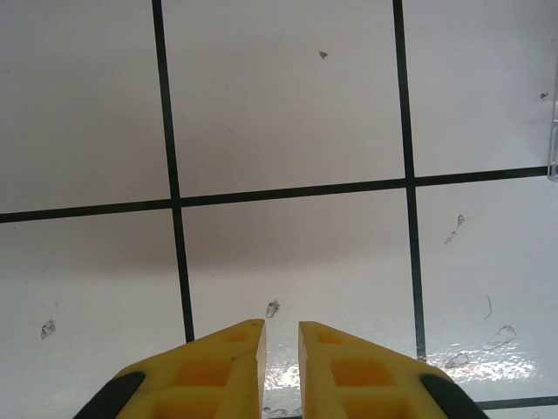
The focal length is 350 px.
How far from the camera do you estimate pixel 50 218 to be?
14.8 centimetres

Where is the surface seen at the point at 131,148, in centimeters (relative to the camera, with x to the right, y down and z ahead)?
(-6.2, -2.7, 14.6)

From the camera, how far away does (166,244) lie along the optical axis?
148 millimetres

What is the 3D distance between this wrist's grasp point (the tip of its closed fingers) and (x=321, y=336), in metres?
0.02

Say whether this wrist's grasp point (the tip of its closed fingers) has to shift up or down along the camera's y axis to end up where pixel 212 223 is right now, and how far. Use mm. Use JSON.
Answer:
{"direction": "up", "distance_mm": 29}

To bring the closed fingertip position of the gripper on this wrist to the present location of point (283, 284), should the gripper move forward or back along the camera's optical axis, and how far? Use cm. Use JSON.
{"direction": "forward", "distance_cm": 5.4}

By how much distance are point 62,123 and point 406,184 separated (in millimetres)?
149

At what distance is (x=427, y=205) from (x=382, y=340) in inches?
2.41

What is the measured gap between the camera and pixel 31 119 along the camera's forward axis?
5.73 inches

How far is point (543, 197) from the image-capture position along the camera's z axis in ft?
0.47

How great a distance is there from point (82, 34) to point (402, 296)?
17.5 cm

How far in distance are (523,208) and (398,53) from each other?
8.4cm

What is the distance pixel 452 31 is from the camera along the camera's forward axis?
142 millimetres

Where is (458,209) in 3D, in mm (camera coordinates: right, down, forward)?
(77, -1, 145)

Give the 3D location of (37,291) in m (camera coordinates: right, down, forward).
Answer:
(-0.105, 0.035, 0.149)

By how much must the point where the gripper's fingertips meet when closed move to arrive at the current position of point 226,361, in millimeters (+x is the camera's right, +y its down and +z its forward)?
(-12, -4, -24)

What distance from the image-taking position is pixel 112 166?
0.15 metres

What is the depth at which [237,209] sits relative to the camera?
14.7 centimetres

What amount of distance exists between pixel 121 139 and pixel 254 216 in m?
0.07

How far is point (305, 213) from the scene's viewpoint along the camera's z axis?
0.15 metres

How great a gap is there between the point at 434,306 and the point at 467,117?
0.08 meters

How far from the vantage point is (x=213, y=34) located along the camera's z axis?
5.63 inches
